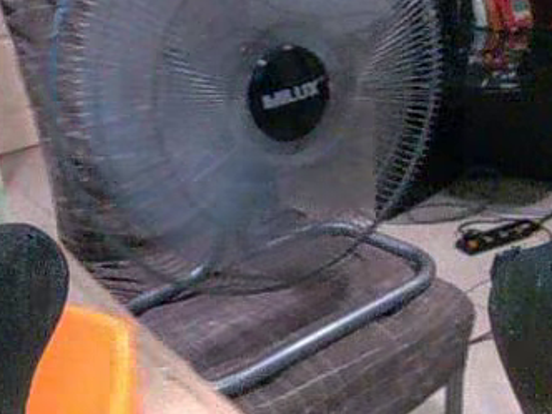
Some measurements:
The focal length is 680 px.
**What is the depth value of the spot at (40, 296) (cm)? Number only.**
8.9

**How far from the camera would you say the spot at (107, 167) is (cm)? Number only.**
66.4

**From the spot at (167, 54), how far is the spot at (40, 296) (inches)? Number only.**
22.1

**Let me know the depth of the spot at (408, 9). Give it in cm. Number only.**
72.9

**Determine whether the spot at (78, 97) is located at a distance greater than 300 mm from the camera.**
yes

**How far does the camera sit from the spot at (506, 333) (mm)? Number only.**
100

